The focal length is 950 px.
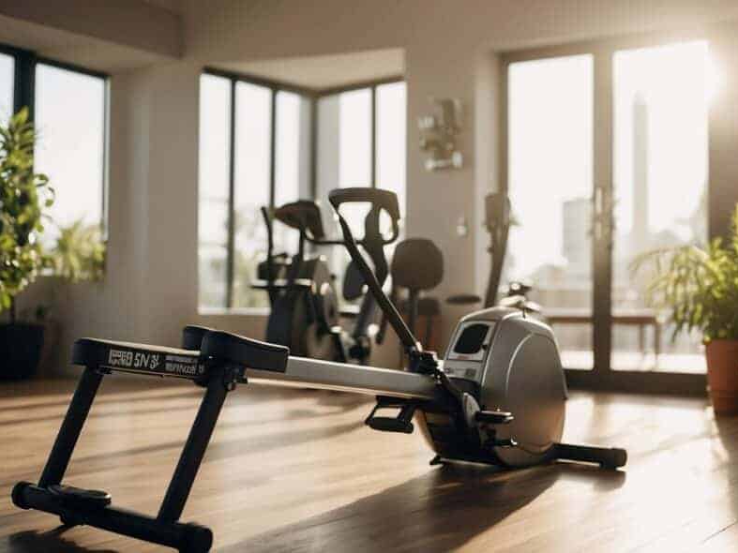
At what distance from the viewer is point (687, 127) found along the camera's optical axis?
6.02 meters

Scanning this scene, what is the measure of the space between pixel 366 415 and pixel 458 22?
119 inches

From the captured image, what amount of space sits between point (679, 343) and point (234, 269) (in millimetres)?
3443

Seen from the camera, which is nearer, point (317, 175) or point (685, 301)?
point (685, 301)

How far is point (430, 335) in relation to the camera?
6182 millimetres

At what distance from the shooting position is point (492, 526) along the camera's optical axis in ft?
7.93

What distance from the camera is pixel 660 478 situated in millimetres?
3081

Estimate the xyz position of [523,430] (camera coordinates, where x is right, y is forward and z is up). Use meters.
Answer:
(0.52, 3.18, -0.52)

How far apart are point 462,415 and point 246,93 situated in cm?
526

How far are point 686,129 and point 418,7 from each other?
196cm

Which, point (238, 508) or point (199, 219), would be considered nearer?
point (238, 508)

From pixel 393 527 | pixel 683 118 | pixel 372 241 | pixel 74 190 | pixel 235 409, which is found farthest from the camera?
pixel 74 190

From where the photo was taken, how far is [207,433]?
207 centimetres

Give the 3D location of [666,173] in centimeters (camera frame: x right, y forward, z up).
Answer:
(190, 608, 66)

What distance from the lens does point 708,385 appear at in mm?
5076

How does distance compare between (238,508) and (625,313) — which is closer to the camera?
(238,508)

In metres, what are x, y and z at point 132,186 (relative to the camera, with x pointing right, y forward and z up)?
(-1.76, 7.12, 0.67)

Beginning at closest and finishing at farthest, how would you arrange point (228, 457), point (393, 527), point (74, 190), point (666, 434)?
point (393, 527) → point (228, 457) → point (666, 434) → point (74, 190)

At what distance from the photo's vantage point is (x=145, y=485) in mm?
2918

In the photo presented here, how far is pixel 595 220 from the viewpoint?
6219mm

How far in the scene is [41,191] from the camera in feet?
22.0

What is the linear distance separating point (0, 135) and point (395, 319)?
480 cm

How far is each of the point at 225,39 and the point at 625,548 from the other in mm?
5668
